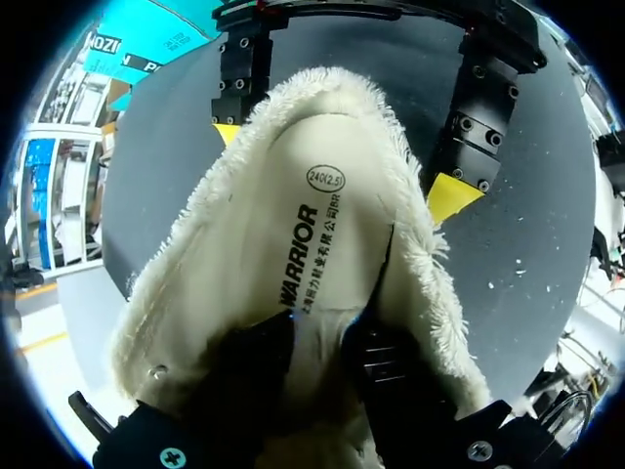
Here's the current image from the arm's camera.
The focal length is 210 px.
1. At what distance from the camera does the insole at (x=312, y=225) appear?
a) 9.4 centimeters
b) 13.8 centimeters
a
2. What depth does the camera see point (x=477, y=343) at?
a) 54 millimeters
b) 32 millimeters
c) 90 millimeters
c
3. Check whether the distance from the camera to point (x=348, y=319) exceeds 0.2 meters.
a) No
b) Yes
a
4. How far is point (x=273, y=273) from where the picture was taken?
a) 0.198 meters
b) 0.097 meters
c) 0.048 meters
b
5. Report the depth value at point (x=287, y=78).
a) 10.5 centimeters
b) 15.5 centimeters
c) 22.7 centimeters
a
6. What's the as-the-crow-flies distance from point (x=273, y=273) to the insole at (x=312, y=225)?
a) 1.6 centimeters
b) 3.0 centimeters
b
